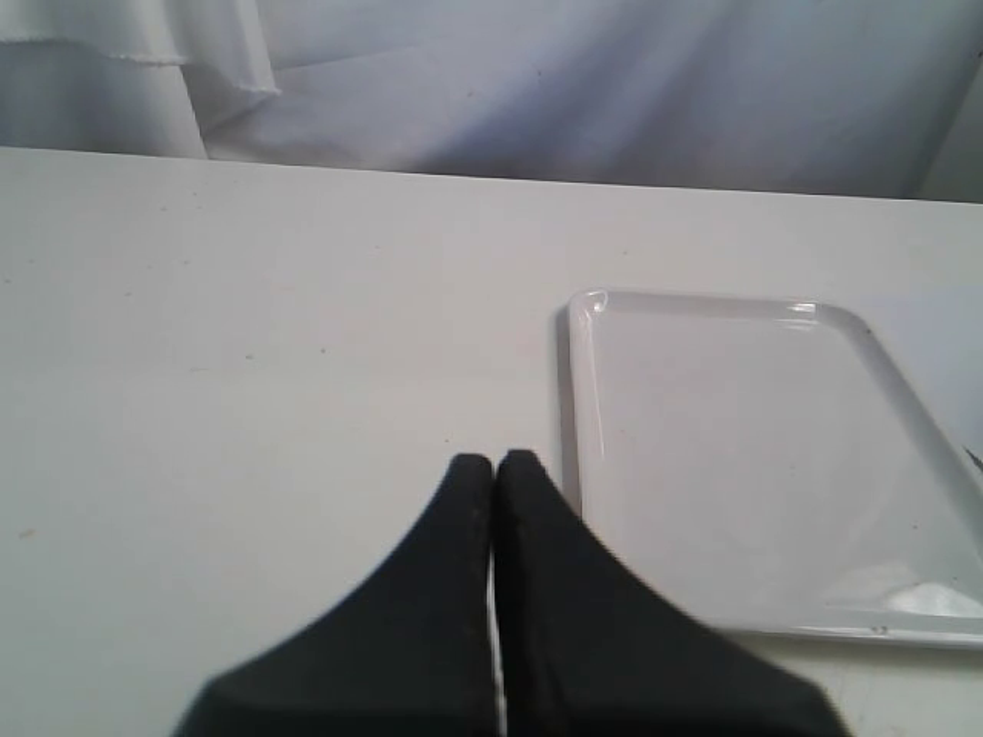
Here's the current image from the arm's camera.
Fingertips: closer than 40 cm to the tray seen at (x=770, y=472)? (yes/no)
Yes
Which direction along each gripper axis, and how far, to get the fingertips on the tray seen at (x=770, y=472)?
Right 14.0 cm; down 12.7 cm; forward 23.3 cm
